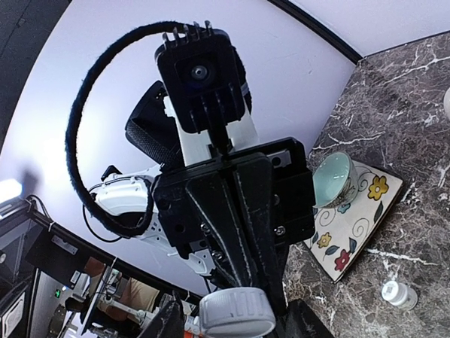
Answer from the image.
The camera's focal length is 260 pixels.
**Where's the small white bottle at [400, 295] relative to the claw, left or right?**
Right.

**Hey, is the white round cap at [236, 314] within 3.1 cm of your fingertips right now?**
Yep.

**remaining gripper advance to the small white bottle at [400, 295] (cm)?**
9.6 cm or so.

